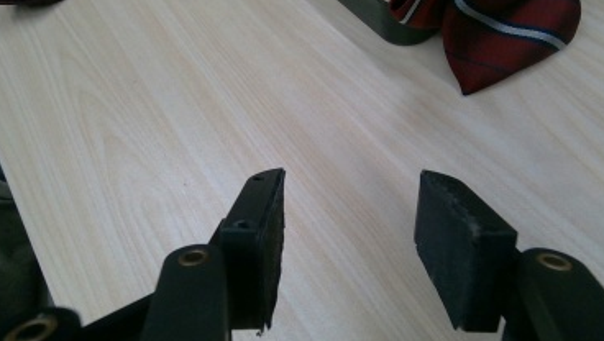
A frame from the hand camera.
the camera and the necktie located at (x=501, y=23) less than 7.2 cm apart? nope
Determine whether the spot at (x=100, y=74) or the spot at (x=463, y=294) is closer to the camera. the spot at (x=463, y=294)
The necktie located at (x=501, y=23) and the spot at (x=463, y=294): distance? 14.6 cm
Need depth of the spot at (x=466, y=13) from the camera. 15.4 cm
How far away does the spot at (x=53, y=123) sit from the point where this was shot? 23.6 cm
which is nearer, the spot at (x=337, y=10) or the spot at (x=555, y=92) the spot at (x=555, y=92)
